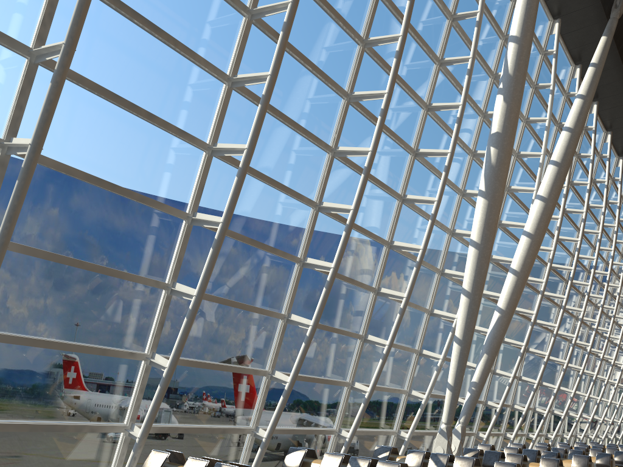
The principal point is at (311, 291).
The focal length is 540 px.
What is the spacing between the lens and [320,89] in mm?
9930

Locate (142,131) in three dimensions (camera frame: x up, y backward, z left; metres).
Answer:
(2.24, -7.50, 2.36)

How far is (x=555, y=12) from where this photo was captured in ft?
54.3

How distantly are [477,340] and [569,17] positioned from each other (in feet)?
34.4

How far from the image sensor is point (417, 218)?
13.2m

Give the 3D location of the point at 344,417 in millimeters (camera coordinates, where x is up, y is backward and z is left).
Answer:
(-2912, -12414, -753)

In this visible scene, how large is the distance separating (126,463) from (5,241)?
4.12 meters

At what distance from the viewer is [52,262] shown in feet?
22.7

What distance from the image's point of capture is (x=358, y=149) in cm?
1001

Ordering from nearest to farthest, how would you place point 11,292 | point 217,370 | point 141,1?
1. point 11,292
2. point 141,1
3. point 217,370

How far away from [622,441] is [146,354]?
137 ft

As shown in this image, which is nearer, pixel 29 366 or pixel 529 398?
pixel 29 366

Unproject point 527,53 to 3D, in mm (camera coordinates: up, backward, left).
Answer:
(5187, -11689, -4700)

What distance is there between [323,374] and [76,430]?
5.37 m

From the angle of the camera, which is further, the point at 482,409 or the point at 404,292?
the point at 482,409

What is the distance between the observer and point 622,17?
17.2m

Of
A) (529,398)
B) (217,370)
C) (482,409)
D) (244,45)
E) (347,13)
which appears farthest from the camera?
(529,398)

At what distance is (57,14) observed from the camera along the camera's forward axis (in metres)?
6.43

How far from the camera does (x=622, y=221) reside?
2679 centimetres

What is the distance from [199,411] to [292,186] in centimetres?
435

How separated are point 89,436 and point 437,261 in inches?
384

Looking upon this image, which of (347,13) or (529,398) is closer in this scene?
(347,13)

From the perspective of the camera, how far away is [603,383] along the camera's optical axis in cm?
3152
